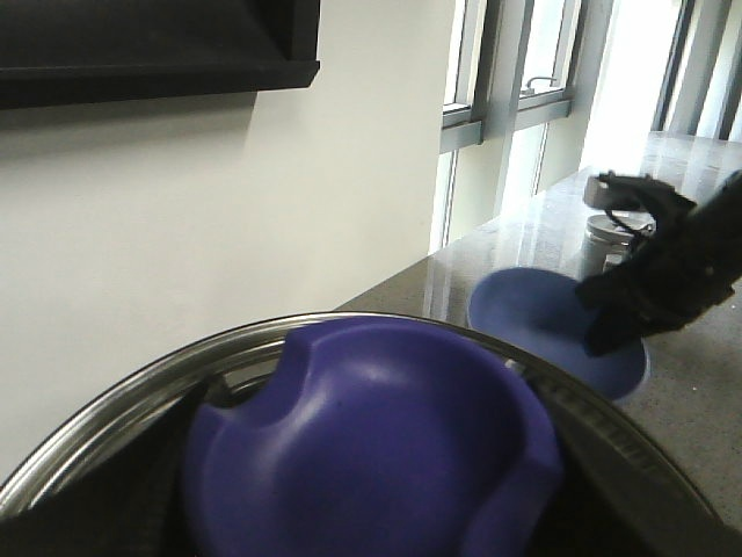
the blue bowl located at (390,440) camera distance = 9.5 centimeters.
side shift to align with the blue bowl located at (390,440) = Right 0.3 centimeters.
